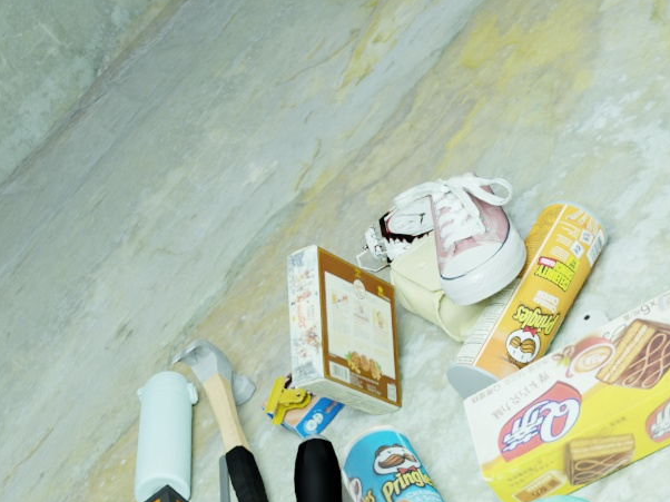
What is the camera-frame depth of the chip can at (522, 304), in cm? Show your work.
Opposite edges: (579, 206), (466, 398)
Physical size parallel to the image plane ≈ 22.1 cm
Size in the image = √((579 - 466)² + (398 - 206)²) = 223 px
Focal length ≈ 1020 px
Distance from the camera = focal length · physical size / size in the image = 1020 · 22.1 / 223 = 101.1 cm
